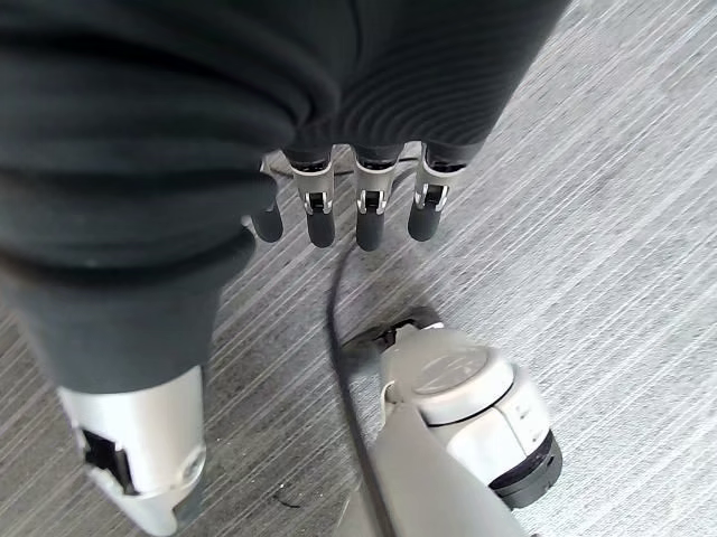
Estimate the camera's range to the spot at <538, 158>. That's 0.533 m.
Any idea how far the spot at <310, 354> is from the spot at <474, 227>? It's about 0.332 m.
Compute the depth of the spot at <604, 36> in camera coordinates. It's roughly 0.508 m from the lens.
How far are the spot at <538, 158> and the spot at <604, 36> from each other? Approximately 0.193 m.
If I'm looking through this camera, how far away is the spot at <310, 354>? That's 0.591 m.
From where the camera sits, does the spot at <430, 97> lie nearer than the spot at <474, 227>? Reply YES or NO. YES
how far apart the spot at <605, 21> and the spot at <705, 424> About 0.625 m apart.
